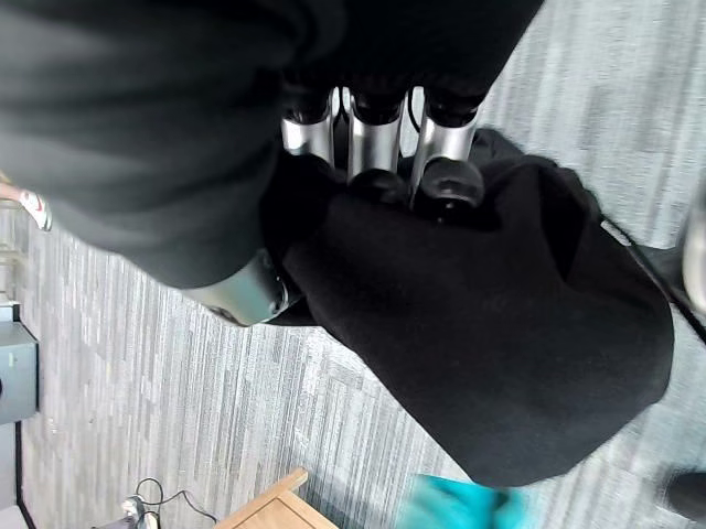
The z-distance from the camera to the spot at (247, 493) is 112.6cm.
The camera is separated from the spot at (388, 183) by 9.0cm.
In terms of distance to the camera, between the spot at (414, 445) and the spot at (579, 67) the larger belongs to the spot at (414, 445).
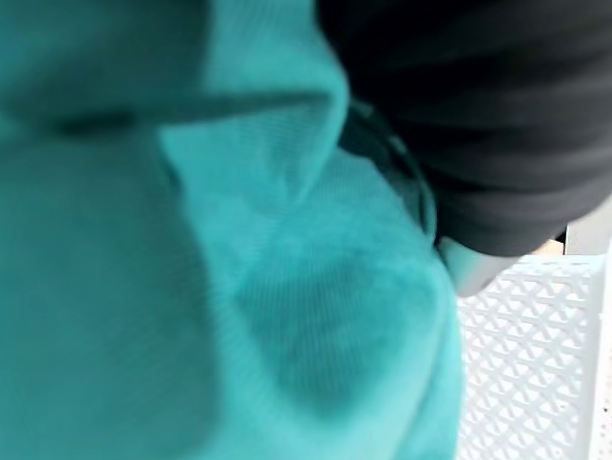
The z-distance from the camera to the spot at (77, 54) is 4.7cm.
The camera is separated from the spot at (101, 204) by 4.9cm.
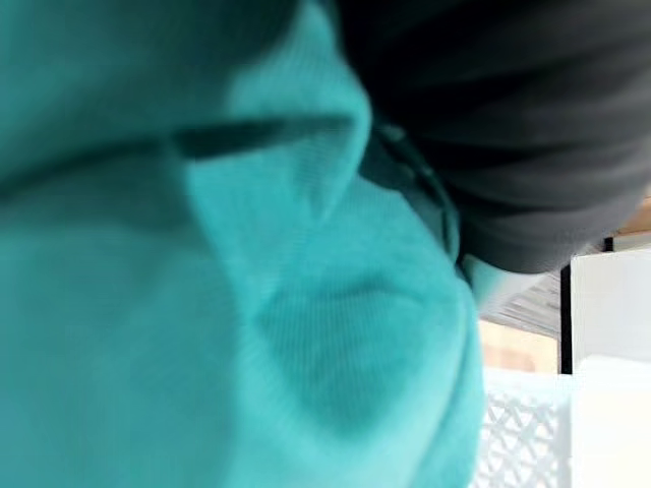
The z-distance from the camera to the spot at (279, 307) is 5.9cm.
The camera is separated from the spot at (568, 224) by 8.5cm.
